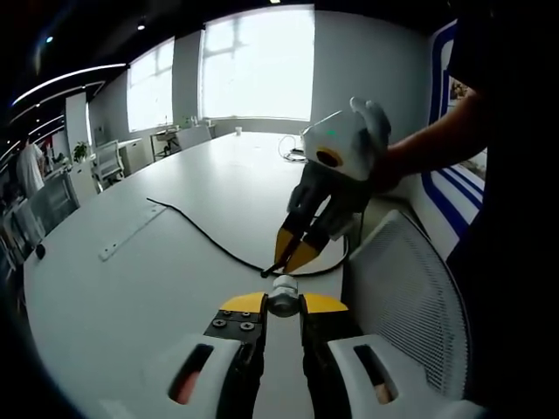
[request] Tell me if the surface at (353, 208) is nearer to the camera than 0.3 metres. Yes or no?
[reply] yes
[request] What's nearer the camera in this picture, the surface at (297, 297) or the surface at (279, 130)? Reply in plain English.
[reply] The nearer one is the surface at (297, 297).
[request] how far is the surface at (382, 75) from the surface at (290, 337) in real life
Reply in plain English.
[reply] About 2.50 metres, straight-line.
